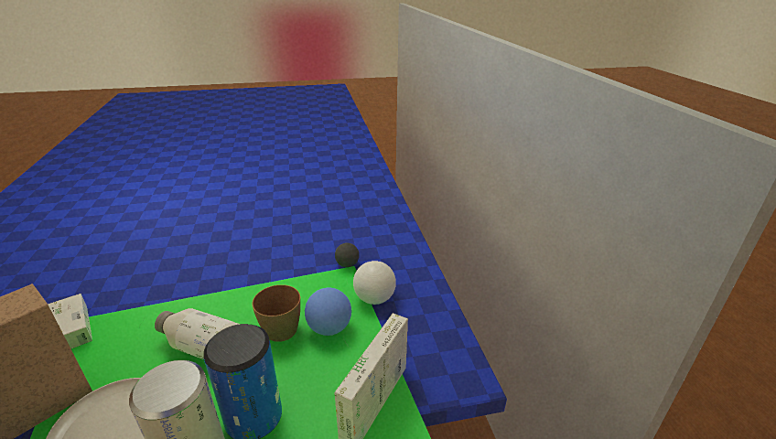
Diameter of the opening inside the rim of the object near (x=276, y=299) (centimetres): 6 cm
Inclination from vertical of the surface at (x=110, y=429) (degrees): 90°
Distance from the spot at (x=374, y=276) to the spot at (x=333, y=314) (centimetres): 9 cm
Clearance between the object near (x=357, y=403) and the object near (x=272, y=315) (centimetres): 14 cm
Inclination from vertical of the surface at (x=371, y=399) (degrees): 0°
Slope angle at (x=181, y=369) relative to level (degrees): 0°
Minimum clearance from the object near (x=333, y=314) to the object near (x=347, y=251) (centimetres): 10 cm
